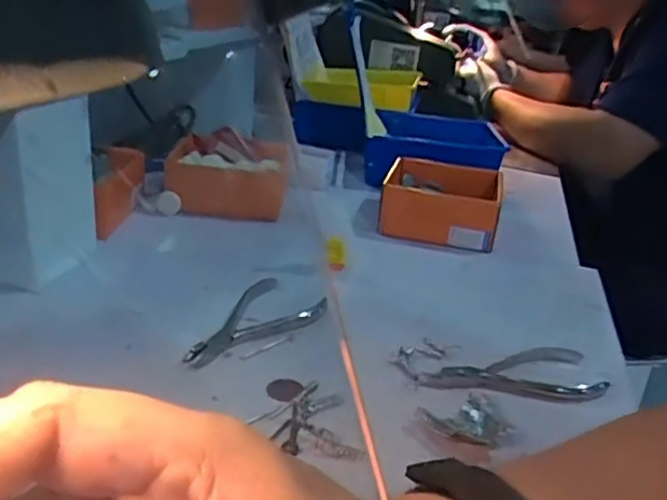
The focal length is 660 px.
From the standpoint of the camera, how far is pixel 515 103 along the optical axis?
1118 mm

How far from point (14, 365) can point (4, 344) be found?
0.019 meters

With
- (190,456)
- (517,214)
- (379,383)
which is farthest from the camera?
(517,214)

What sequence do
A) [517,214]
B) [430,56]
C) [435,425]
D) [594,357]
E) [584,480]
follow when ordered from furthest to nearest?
[430,56]
[517,214]
[594,357]
[435,425]
[584,480]

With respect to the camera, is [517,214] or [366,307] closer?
[366,307]

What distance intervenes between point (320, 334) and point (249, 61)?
498mm

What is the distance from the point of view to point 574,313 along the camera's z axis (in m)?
0.561

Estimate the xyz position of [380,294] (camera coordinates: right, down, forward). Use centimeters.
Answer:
(4.0, 3.8, 56.2)

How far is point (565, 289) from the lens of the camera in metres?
0.607

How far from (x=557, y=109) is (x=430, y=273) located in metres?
0.540

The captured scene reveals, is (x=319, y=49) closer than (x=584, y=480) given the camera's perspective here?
No

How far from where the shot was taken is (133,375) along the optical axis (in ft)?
1.361

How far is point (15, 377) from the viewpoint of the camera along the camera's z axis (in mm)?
417

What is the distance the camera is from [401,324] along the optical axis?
20.14 inches

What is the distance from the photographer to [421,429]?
0.389 meters

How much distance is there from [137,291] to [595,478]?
1.185ft

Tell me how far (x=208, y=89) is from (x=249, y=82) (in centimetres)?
7.1

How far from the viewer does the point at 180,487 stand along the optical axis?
5.71 inches

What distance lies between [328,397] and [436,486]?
7.58 inches

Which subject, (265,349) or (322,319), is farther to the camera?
(322,319)

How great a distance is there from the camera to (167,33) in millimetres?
648

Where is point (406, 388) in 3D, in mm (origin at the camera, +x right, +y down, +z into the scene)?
(48, 91, 433)

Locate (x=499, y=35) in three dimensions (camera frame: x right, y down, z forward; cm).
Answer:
(60.9, -79.0, 243.1)
